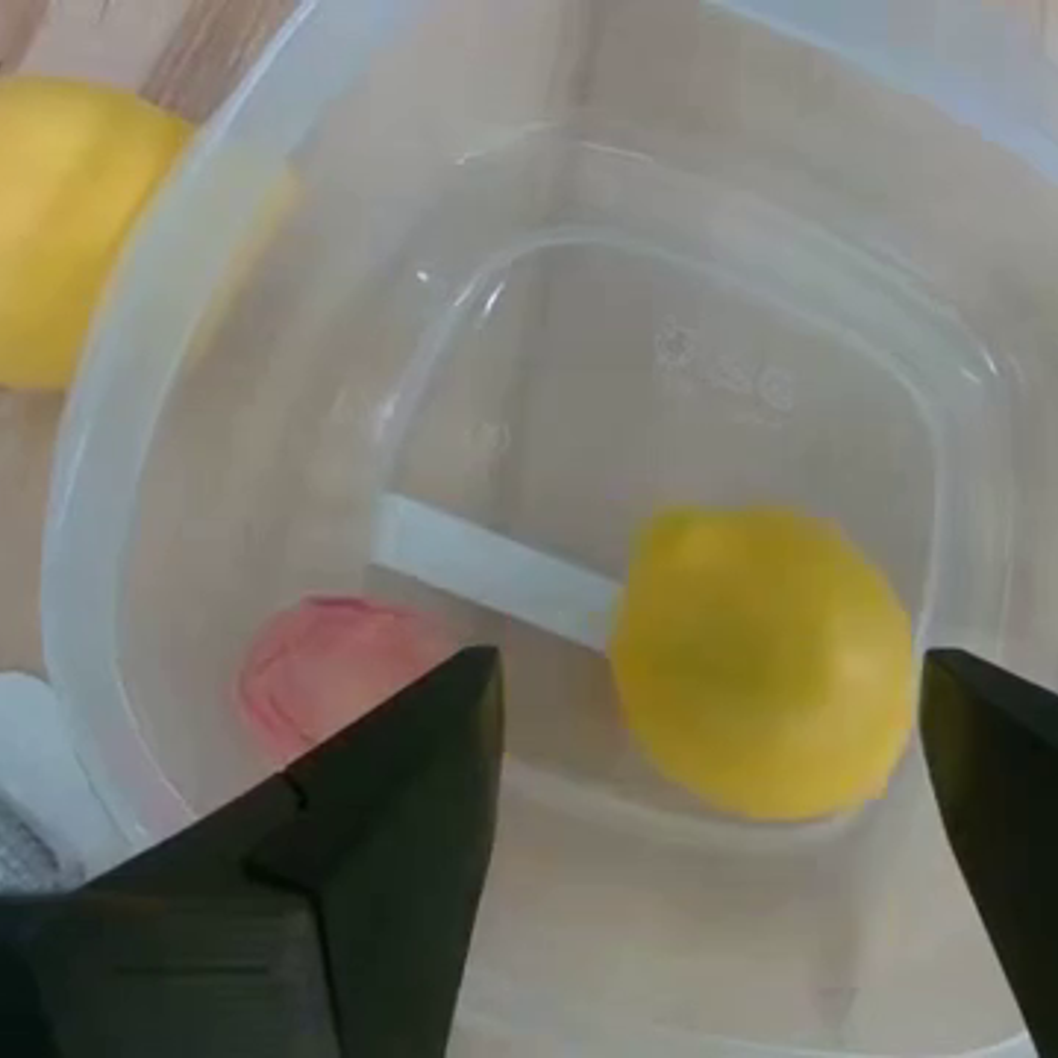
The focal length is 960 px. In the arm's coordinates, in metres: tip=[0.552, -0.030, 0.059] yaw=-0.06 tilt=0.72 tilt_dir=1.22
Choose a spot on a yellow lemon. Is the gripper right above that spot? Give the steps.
Yellow lemon: pixel (762, 653)
Where the gripper would land: (668, 722)
Error right in the image ≈ 0.011 m
Error up in the image ≈ 0.009 m
Image right, in the arm's axes = (cos(yaw), sin(yaw)) = (cos(-0.06), sin(-0.06)) = (0.998, -0.060)
Image up, in the arm's axes = (-sin(yaw), cos(yaw)) = (0.060, 0.998)
Move = error right × image right + error up × image up = 0.011 × (0.998, -0.060) + 0.009 × (0.060, 0.998) = (0.012, 0.008) m
Target = tip + move = (0.552, -0.030) + (0.012, 0.008) = (0.564, -0.022) m
Distance to move = √(0.012² + 0.008²) = 0.014 m
Lined up (within 0.02 m)? 0.014 < 0.02, so yes
